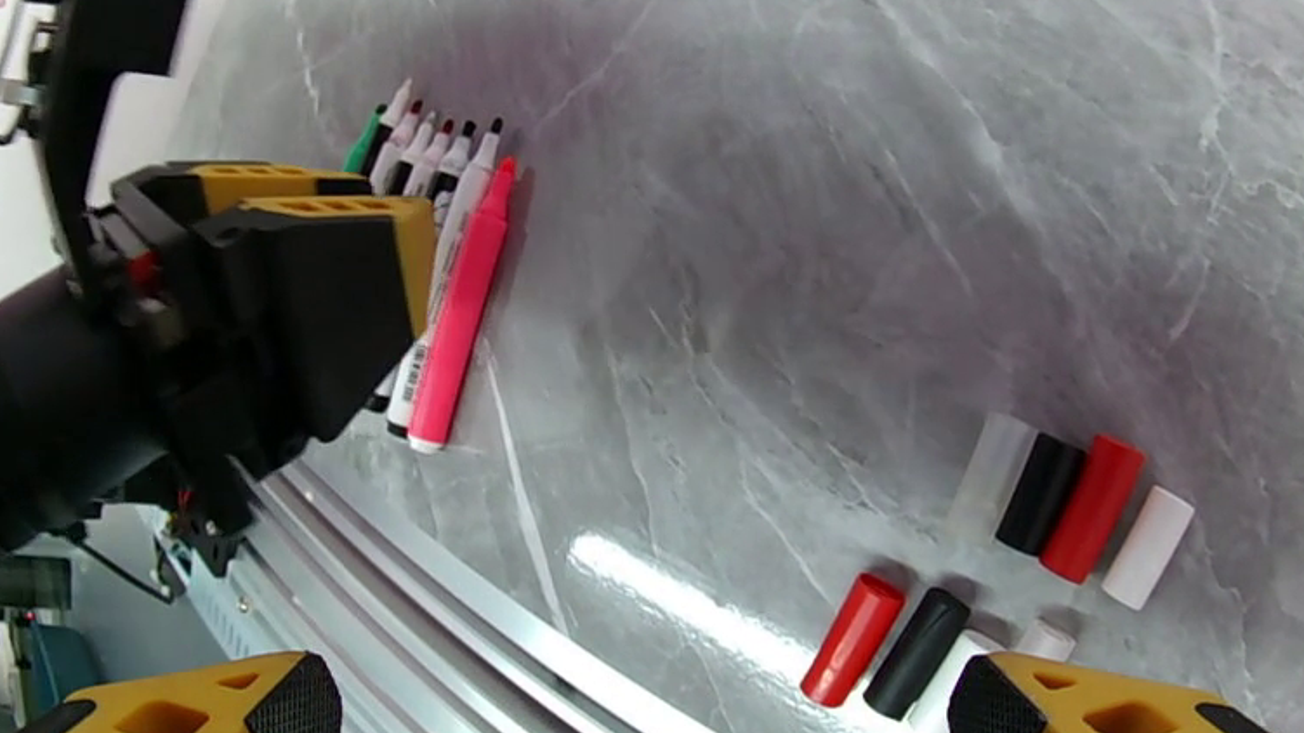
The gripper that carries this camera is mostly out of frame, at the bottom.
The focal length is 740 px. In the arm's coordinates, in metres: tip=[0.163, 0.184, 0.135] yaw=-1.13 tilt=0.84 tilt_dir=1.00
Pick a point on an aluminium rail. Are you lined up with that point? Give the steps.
Aluminium rail: pixel (500, 643)
Going straight down, the gripper lands at: (867, 589)
Gap right in the image ≈ -0.146 m
Gap up in the image ≈ -0.032 m
Image right, in the arm's axes = (cos(yaw), sin(yaw)) = (cos(-1.13), sin(-1.13)) = (0.427, -0.904)
Image up, in the arm's axes = (-sin(yaw), cos(yaw)) = (0.904, 0.427)
Move = gap right · image right + gap up · image up = -0.146 · (0.427, -0.904) + (-0.032) · (0.904, 0.427) = (-0.091, 0.118) m
Target = tip + move = (0.163, 0.184) + (-0.091, 0.118) = (0.072, 0.302) m
Length of the move = √((-0.091)² + 0.118²) = 0.149 m
Lined up (within 0.02 m)? 0.149 ≥ 0.02, so no
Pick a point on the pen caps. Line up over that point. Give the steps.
Pen caps: pixel (1065, 497)
Going straight down, the gripper lands at: (867, 589)
Gap right in the image ≈ 0.056 m
Gap up in the image ≈ 0.022 m
Image right, in the arm's axes = (cos(yaw), sin(yaw)) = (cos(-1.13), sin(-1.13)) = (0.427, -0.904)
Image up, in the arm's axes = (-sin(yaw), cos(yaw)) = (0.904, 0.427)
Move = gap right · image right + gap up · image up = 0.056 · (0.427, -0.904) + 0.022 · (0.904, 0.427) = (0.044, -0.041) m
Target = tip + move = (0.163, 0.184) + (0.044, -0.041) = (0.207, 0.143) m
Length of the move = √(0.044² + (-0.041)²) = 0.060 m
Lined up to begin with (within 0.02 m)? 0.060 ≥ 0.02, so no
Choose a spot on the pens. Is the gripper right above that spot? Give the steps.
Pens: pixel (429, 157)
Going straight down, the gripper lands at: (867, 589)
Gap right in the image ≈ -0.178 m
Gap up in the image ≈ 0.174 m
Image right, in the arm's axes = (cos(yaw), sin(yaw)) = (cos(-1.13), sin(-1.13)) = (0.427, -0.904)
Image up, in the arm's axes = (-sin(yaw), cos(yaw)) = (0.904, 0.427)
Move = gap right · image right + gap up · image up = -0.178 · (0.427, -0.904) + 0.174 · (0.904, 0.427) = (0.081, 0.235) m
Target = tip + move = (0.163, 0.184) + (0.081, 0.235) = (0.244, 0.419) m
Length of the move = √(0.081² + 0.235²) = 0.249 m
Lined up (within 0.02 m)? 0.249 ≥ 0.02, so no
